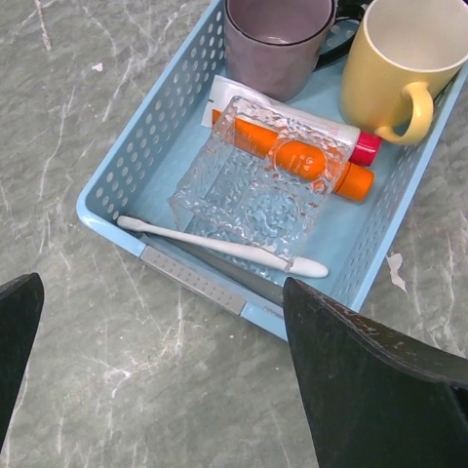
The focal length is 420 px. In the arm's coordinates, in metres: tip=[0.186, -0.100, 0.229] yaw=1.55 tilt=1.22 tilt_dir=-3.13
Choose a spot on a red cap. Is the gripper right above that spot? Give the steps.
Red cap: pixel (367, 145)
Spot straight below the gripper: (193, 343)
Error right in the image: about 0.151 m
Error up in the image: about 0.161 m
Image right, in the arm's axes = (cos(yaw), sin(yaw)) = (cos(1.55), sin(1.55)) = (0.021, 1.000)
Image up, in the arm's axes = (-sin(yaw), cos(yaw)) = (-1.000, 0.021)
Move = error right * image right + error up * image up = 0.151 * (0.021, 1.000) + 0.161 * (-1.000, 0.021) = (-0.158, 0.154) m
Goal = tip + move = (0.186, -0.100) + (-0.158, 0.154) = (0.028, 0.054) m
Distance to move = sqrt((-0.158)^2 + 0.154^2) = 0.221 m
Lined up (within 0.02 m)? 0.221 >= 0.02, so no
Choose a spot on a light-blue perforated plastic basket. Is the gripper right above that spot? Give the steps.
Light-blue perforated plastic basket: pixel (129, 189)
Spot straight below the gripper: (193, 343)
Error right in the image: about -0.054 m
Error up in the image: about 0.125 m
Image right, in the arm's axes = (cos(yaw), sin(yaw)) = (cos(1.55), sin(1.55)) = (0.021, 1.000)
Image up, in the arm's axes = (-sin(yaw), cos(yaw)) = (-1.000, 0.021)
Move = error right * image right + error up * image up = -0.054 * (0.021, 1.000) + 0.125 * (-1.000, 0.021) = (-0.126, -0.051) m
Goal = tip + move = (0.186, -0.100) + (-0.126, -0.051) = (0.060, -0.151) m
Distance to move = sqrt((-0.126)^2 + (-0.051)^2) = 0.136 m
Lined up (within 0.02 m)? 0.136 >= 0.02, so no
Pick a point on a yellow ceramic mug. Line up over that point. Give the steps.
Yellow ceramic mug: pixel (415, 39)
Spot straight below the gripper: (193, 343)
Error right in the image: about 0.178 m
Error up in the image: about 0.222 m
Image right, in the arm's axes = (cos(yaw), sin(yaw)) = (cos(1.55), sin(1.55)) = (0.021, 1.000)
Image up, in the arm's axes = (-sin(yaw), cos(yaw)) = (-1.000, 0.021)
Move = error right * image right + error up * image up = 0.178 * (0.021, 1.000) + 0.222 * (-1.000, 0.021) = (-0.218, 0.183) m
Goal = tip + move = (0.186, -0.100) + (-0.218, 0.183) = (-0.032, 0.083) m
Distance to move = sqrt((-0.218)^2 + 0.183^2) = 0.285 m
Lined up before moving (within 0.02 m)? 0.285 >= 0.02, so no
